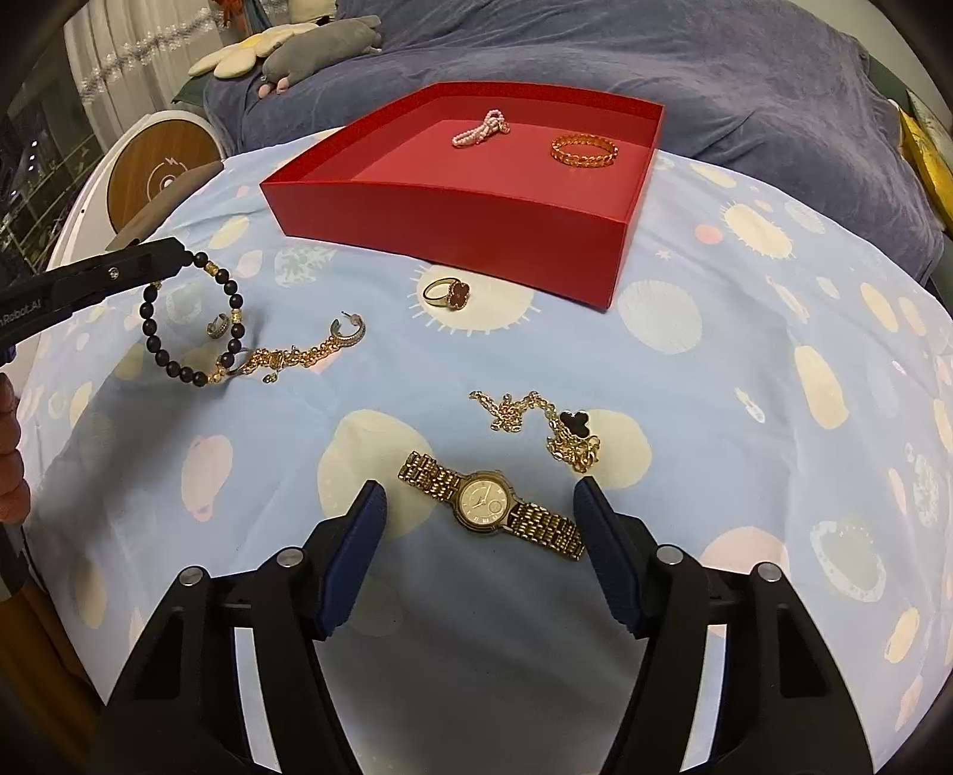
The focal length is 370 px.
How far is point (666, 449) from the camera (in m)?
0.13
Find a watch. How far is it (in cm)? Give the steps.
Position in the image: (484, 504)
Opposite edges: (485, 532), (501, 474)
Size in pixels = √((501 - 485)² + (532 - 474)²) = 60 px
Real size ≈ 2.1 cm
Depth = focal length · real size / size in pixels = 370 · 2.1 / 60 = 12.9 cm
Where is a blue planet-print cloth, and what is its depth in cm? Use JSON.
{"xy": [762, 380], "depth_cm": 13.7}
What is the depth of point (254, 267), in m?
0.22
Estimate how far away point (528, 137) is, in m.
0.28
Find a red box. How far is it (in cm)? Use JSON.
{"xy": [498, 208], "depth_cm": 14.4}
